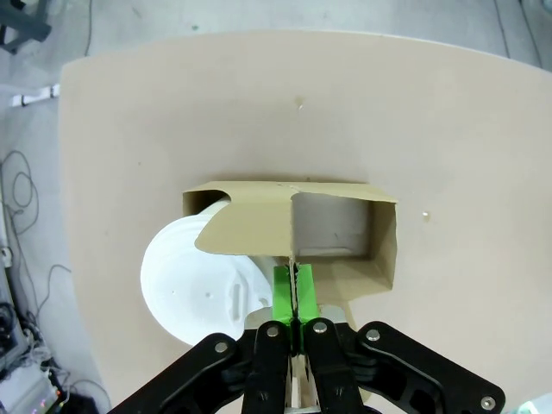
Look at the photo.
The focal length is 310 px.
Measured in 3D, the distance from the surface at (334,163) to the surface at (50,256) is 1662 millimetres.
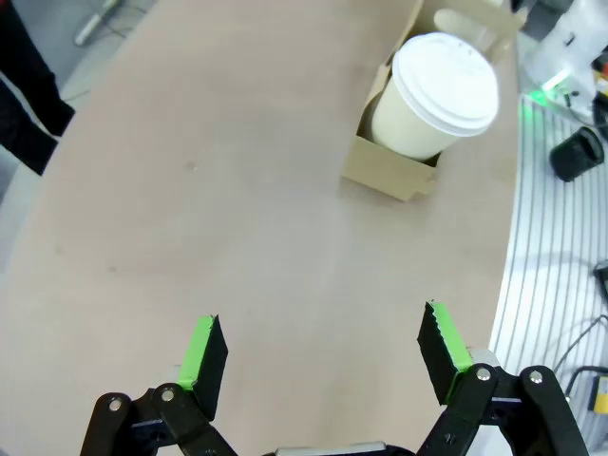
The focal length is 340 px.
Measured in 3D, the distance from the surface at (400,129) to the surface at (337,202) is 129 millimetres.
